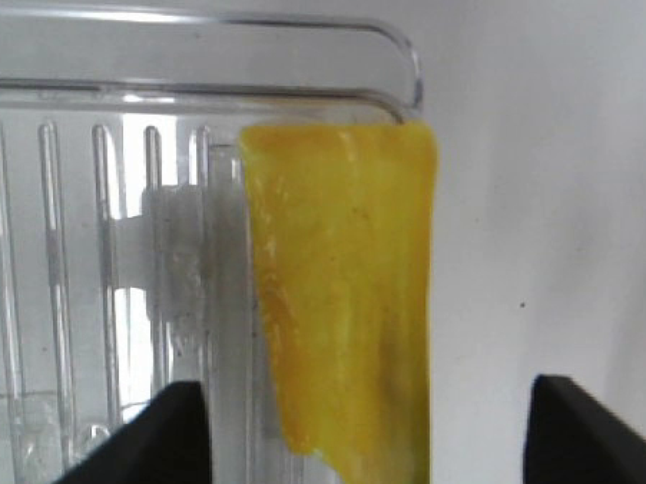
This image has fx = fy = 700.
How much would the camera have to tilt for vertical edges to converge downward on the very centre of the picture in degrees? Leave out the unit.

14

